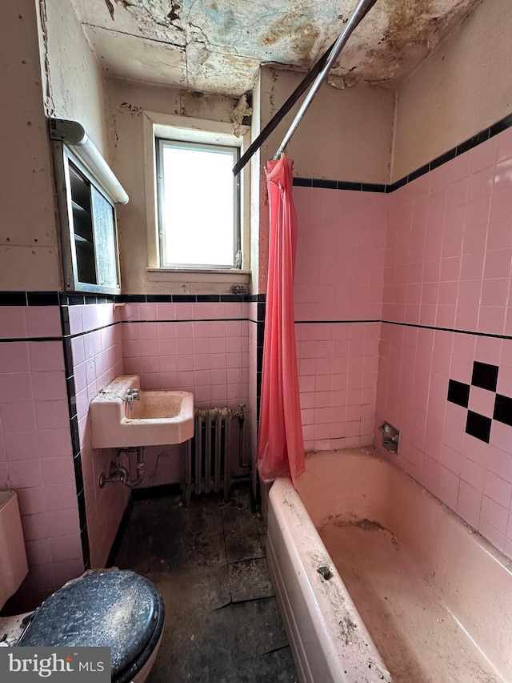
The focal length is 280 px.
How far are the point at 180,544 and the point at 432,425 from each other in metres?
1.49

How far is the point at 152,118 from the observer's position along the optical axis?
1.65 m

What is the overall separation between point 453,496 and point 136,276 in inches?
79.8

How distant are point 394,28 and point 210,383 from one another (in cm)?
201

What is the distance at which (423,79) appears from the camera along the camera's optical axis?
4.64 feet

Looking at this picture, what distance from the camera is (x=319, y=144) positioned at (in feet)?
5.14

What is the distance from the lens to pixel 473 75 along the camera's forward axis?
3.83 feet

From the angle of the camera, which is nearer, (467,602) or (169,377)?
(467,602)

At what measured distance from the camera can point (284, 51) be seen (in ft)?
4.51

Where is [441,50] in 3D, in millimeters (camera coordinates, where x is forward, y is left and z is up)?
(1307, -859, 1351)

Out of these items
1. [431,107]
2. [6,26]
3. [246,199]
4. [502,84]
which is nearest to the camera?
[6,26]

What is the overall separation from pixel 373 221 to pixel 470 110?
0.60 meters

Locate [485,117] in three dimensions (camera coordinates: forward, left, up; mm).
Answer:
(1130, -919, 899)

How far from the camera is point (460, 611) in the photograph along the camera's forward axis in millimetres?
1162

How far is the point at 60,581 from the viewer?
115cm

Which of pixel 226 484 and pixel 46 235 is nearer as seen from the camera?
pixel 46 235

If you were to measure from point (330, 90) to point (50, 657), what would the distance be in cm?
254

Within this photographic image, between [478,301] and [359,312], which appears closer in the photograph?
[478,301]

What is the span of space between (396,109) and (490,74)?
60cm

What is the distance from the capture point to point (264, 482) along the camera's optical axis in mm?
1544

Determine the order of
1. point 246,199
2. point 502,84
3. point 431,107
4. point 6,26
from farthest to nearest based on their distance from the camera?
point 246,199 > point 431,107 > point 502,84 > point 6,26

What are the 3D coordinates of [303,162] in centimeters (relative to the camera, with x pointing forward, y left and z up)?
(156, -26, 99)

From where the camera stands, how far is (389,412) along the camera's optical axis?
1.72 meters
